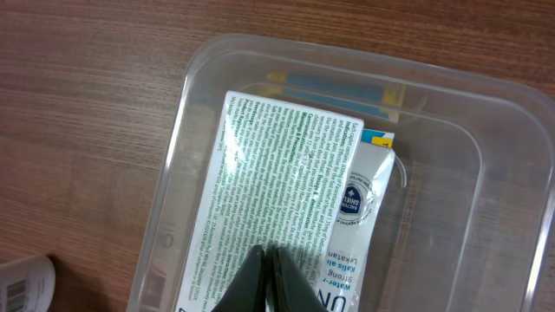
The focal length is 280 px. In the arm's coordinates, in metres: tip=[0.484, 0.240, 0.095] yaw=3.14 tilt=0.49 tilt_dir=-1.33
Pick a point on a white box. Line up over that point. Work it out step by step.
White box: at (277, 173)
Spot straight below the gripper: (294, 211)
Gap right in the picture: about 0.001 m
Gap up in the picture: about 0.029 m
Picture right, in the arm's axes = (cos(yaw), sin(yaw)) = (cos(3.14), sin(3.14)) = (-1.000, 0.002)
Picture up, in the arm's axes = (-sin(yaw), cos(yaw)) = (-0.002, -1.000)
Move = gap right * picture right + gap up * picture up = 0.001 * (-1.000, 0.002) + 0.029 * (-0.002, -1.000) = (-0.001, -0.029) m
Goal = tip + move = (0.484, 0.240) + (-0.001, -0.029) = (0.483, 0.211) m
Length of the move = sqrt((-0.001)^2 + (-0.029)^2) = 0.029 m
Already lined up (within 0.02 m)? 0.029 >= 0.02, so no
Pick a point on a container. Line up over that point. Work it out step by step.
Container: at (348, 59)
Spot straight below the gripper: (294, 211)
Gap right in the picture: about 0.038 m
Gap up in the picture: about 0.108 m
Picture right, in the arm's axes = (cos(yaw), sin(yaw)) = (cos(3.14), sin(3.14)) = (-1.000, 0.002)
Picture up, in the arm's axes = (-sin(yaw), cos(yaw)) = (-0.002, -1.000)
Move = gap right * picture right + gap up * picture up = 0.038 * (-1.000, 0.002) + 0.108 * (-0.002, -1.000) = (-0.038, -0.108) m
Goal = tip + move = (0.484, 0.240) + (-0.038, -0.108) = (0.446, 0.132) m
Length of the move = sqrt((-0.038)^2 + (-0.108)^2) = 0.114 m
Already lined up (within 0.02 m)? 0.114 >= 0.02, so no
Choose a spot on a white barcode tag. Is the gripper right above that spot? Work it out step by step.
White barcode tag: at (22, 284)
Spot straight below the gripper: (294, 211)
Gap right in the picture: about -0.191 m
Gap up in the picture: about -0.053 m
Picture right, in the arm's axes = (cos(yaw), sin(yaw)) = (cos(3.14), sin(3.14)) = (-1.000, 0.002)
Picture up, in the arm's axes = (-sin(yaw), cos(yaw)) = (-0.002, -1.000)
Move = gap right * picture right + gap up * picture up = -0.191 * (-1.000, 0.002) + (-0.053) * (-0.002, -1.000) = (0.191, 0.053) m
Goal = tip + move = (0.484, 0.240) + (0.191, 0.053) = (0.675, 0.293) m
Length of the move = sqrt(0.191^2 + 0.053^2) = 0.198 m
Lined up (within 0.02 m)? 0.198 >= 0.02, so no
